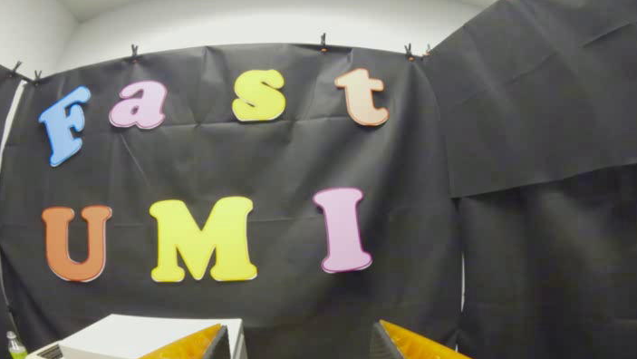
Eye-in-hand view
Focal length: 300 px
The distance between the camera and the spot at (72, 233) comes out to 75.6 centimeters.
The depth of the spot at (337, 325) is 85.5 centimeters.
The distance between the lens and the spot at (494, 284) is 78.9 centimeters.
